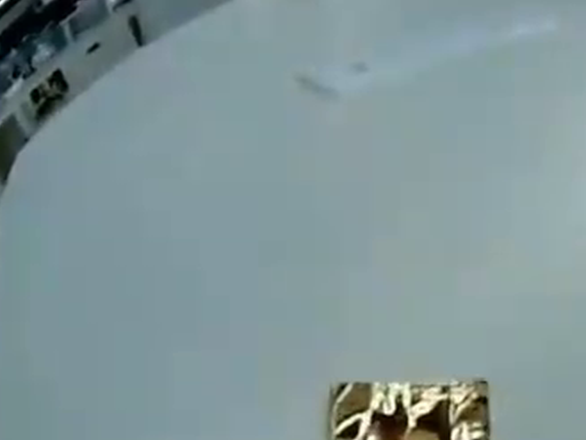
**What is the depth value of the surface at (316, 68)? [millimeters]**
327 mm

**does the camera sit more than 600 mm from the flat paper at (421, 56)
Reply YES or NO.**
NO

**Tell me the distance from the camera to the surface at (364, 63). [millimeters]**
313 mm

**Can you tell if the white round table at (421, 223) is closer to the camera than the surface at (501, 355)? Reply YES or NO.**
NO

**Relative to the camera, is the surface at (385, 266) nearer than the surface at (280, 36)? Reply YES or NO.**
YES

**At what distance from the camera does the surface at (129, 321) appear? [millimeters]**
204 mm

**How far do you reckon the flat paper at (421, 56) is from the white round table at (421, 223)? [millimeters]**
197 mm

**Estimate the distance between the camera and the surface at (301, 127). [millimeters]**
265 mm

